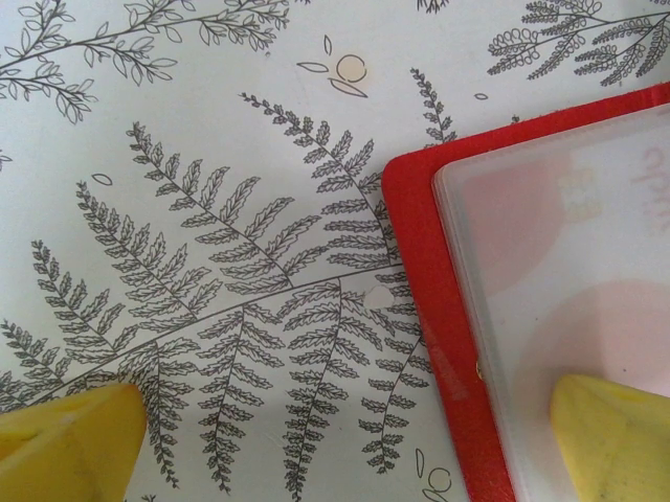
1. What's the z-distance of the spot at pixel x=85, y=143 from the camera?
Options: 0.8 inches | 8.7 inches | 1.8 inches | 4.0 inches
4.0 inches
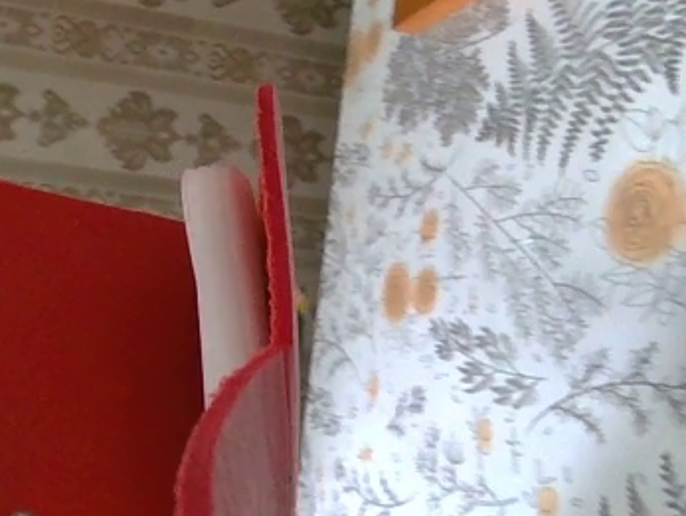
2. What's the z-distance of the spot at pixel x=645, y=242 from the camera?
Options: 25.5 inches | 12.2 inches
12.2 inches
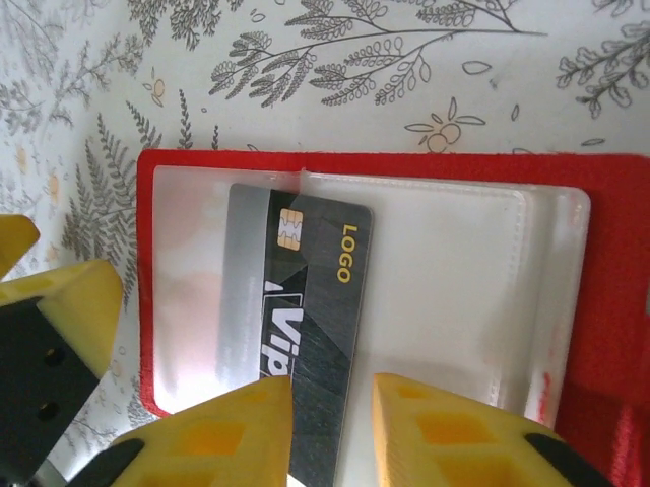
3. What's the z-distance of the spot at pixel x=423, y=292 from the camera?
Options: 3.8 inches | 6.5 inches
3.8 inches
